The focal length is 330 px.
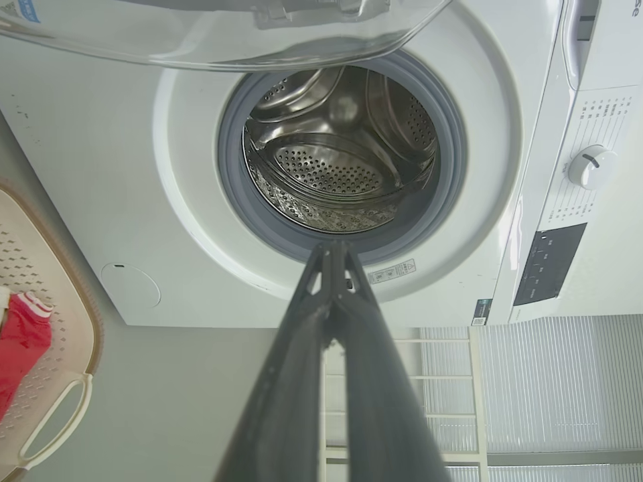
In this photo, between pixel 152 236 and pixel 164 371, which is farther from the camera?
pixel 164 371

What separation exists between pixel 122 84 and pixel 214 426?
3.436ft

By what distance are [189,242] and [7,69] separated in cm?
31.6

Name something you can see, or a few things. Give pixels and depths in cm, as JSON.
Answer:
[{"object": "door", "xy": [180, 33], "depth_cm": 36.8}]

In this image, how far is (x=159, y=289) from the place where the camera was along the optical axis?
60.8 cm

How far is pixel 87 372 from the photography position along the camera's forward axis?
0.442 m

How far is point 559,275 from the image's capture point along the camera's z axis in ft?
1.726

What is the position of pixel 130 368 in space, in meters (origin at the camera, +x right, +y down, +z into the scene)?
(-0.414, 0.277, 0.732)

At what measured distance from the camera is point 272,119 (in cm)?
79.9

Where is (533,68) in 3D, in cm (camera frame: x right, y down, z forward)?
(24.0, -19.6, 34.9)

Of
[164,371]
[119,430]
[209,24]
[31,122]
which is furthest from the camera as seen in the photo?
[164,371]

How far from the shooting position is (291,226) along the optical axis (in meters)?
0.562

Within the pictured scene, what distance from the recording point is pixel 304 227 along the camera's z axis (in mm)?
570

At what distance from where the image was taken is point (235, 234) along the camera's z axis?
0.538 metres

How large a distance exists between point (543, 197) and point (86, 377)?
66.0cm

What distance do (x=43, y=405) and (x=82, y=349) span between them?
75mm

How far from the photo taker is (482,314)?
56.9 cm

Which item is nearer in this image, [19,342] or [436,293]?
[19,342]
